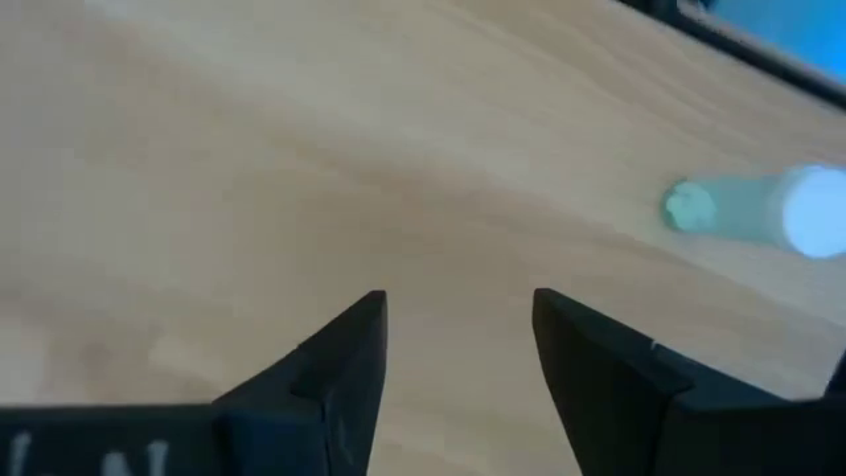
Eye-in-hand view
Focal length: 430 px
Q: Give the distance from the end effector fingertips to the white cap at (809,210). In m, please. A rough figure will do.
A: Measured from the fingertips, the white cap at (809,210) is 0.11 m away.
